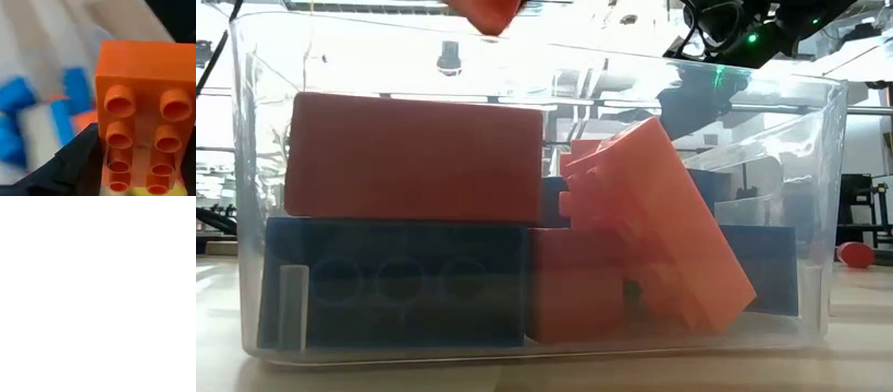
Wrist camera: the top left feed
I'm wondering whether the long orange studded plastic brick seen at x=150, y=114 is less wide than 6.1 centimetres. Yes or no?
yes

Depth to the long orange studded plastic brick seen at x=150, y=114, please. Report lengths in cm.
7.9 centimetres

